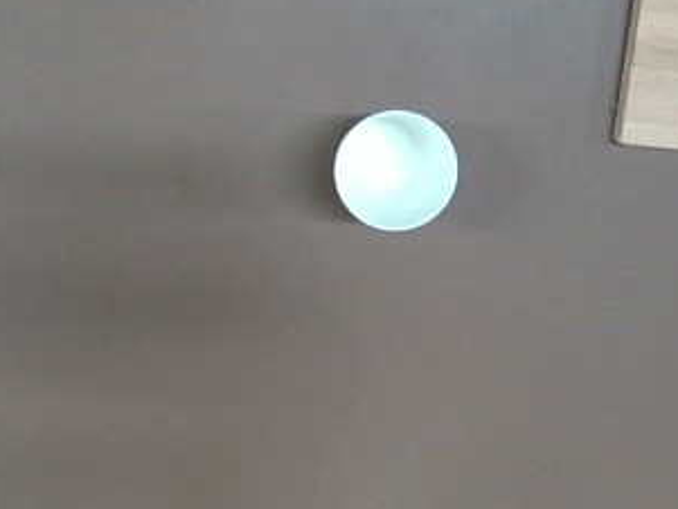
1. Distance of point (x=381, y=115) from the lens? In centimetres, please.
about 57.6 centimetres
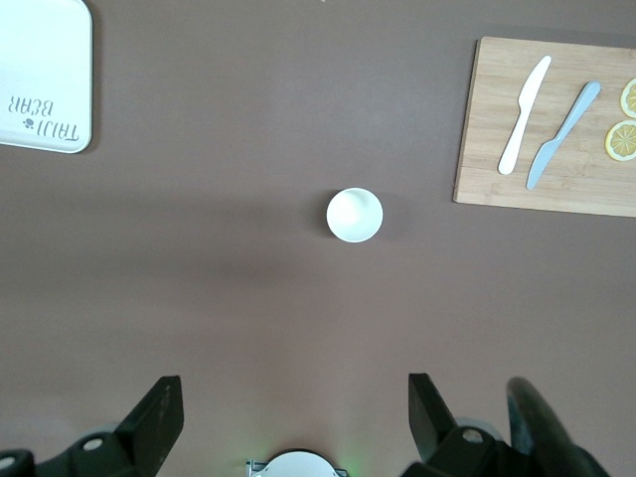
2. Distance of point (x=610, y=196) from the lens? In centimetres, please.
about 59.2 centimetres
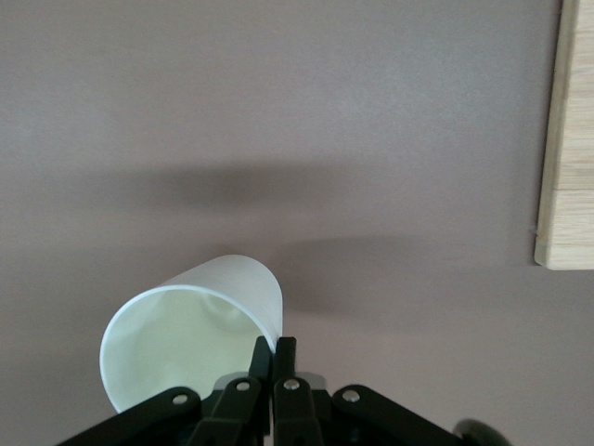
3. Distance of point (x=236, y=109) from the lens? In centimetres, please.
about 24.2 centimetres
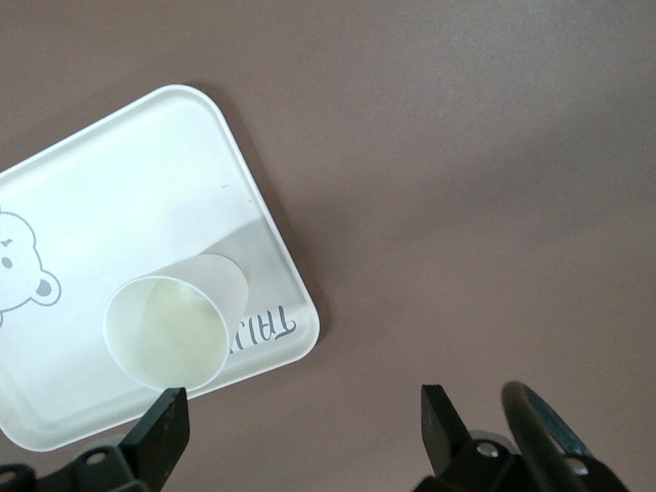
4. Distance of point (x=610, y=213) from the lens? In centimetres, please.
about 27.7 centimetres
